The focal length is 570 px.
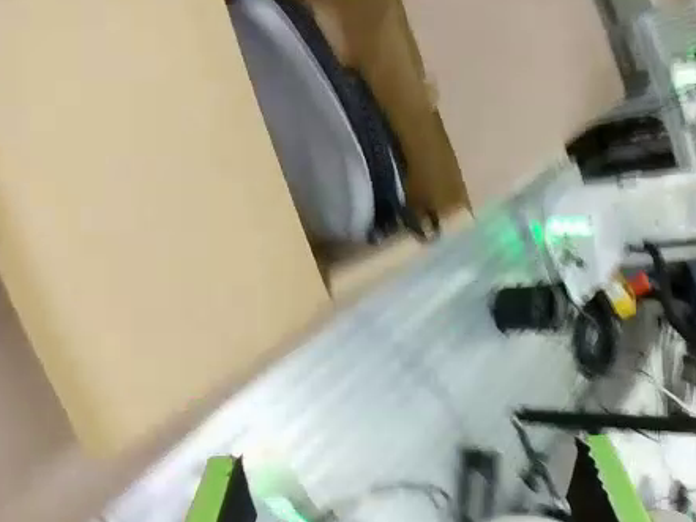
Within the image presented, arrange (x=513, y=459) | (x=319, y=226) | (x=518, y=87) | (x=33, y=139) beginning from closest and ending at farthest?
(x=33, y=139)
(x=319, y=226)
(x=518, y=87)
(x=513, y=459)

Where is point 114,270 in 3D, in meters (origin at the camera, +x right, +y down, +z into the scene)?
(-0.118, 0.003, 0.275)

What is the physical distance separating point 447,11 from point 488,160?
188 millimetres

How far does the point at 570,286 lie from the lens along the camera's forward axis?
1.010 meters

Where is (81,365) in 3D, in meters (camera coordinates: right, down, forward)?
(-0.128, 0.047, 0.251)

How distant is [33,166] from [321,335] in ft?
1.497

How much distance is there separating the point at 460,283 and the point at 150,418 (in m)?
0.624

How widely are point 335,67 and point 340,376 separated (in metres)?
0.395

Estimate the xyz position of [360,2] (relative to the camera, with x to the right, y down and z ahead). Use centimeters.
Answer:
(0.9, -23.6, 48.6)

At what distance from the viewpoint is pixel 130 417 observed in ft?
0.866

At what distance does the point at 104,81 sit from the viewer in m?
0.281

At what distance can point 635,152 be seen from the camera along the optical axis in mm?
2298

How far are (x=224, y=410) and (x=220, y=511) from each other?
0.481 metres

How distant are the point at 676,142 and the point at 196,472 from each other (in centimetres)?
184.9

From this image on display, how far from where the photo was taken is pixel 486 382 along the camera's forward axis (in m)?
0.852

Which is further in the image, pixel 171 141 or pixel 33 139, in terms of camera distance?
pixel 171 141

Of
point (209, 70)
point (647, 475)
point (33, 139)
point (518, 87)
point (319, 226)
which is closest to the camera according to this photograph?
point (33, 139)

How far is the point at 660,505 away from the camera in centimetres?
105.4

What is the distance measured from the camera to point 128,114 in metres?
0.291

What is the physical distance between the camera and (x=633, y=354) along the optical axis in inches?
42.83

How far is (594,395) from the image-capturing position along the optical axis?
3.443 ft

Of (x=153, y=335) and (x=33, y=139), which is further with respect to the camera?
(x=153, y=335)
